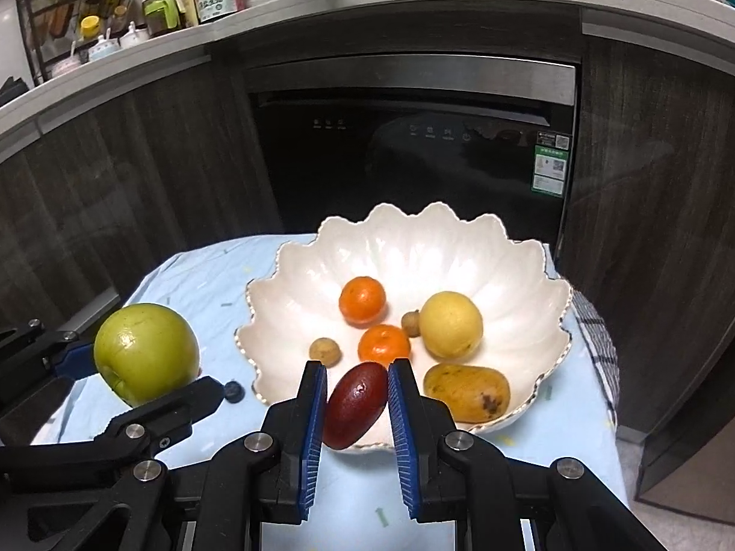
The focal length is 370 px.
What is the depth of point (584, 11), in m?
0.266
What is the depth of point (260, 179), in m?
0.784
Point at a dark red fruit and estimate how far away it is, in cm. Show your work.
Pixel: (354, 404)
Edges: (332, 391), (377, 420)
Span in the image = √((377 - 332)² + (420 - 391)²) = 54 px
True span ≈ 1.8 cm
Depth = focal length × true span / span in the image = 370 × 1.8 / 54 = 12.3 cm
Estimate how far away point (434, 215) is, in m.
0.399
